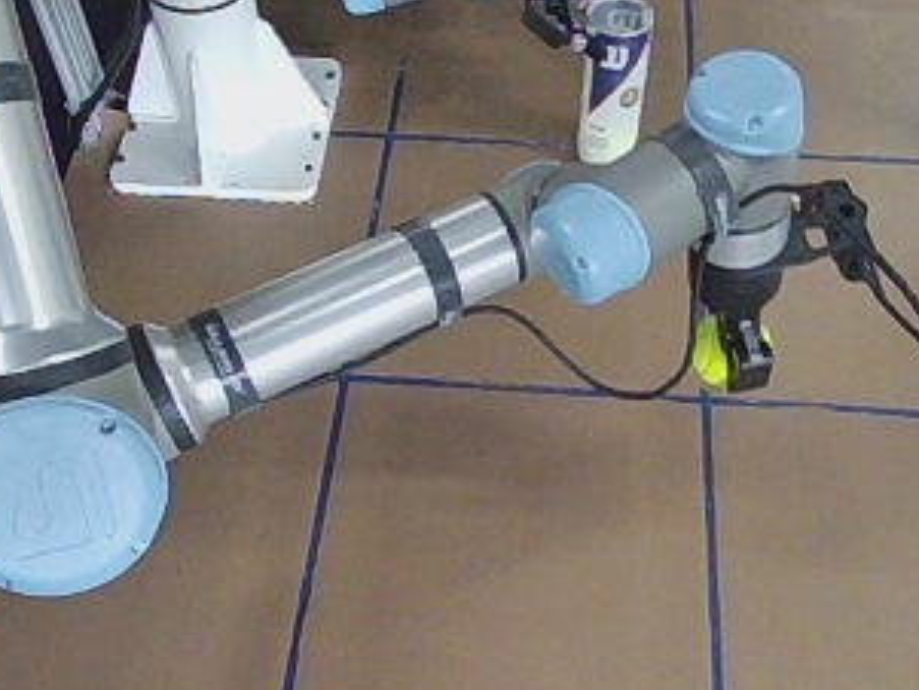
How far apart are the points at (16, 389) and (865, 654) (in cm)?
80.4
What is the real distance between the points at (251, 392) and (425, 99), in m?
0.85
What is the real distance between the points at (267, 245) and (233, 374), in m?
0.63
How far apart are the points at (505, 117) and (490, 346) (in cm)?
39.2
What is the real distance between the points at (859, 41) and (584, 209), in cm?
53.0
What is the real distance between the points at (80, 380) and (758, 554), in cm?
73.6
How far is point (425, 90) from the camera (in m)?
1.53
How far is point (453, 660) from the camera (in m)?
1.06
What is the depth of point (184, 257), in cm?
135.6
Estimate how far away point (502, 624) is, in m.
1.08
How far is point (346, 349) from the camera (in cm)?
80.0
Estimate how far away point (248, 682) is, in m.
1.05
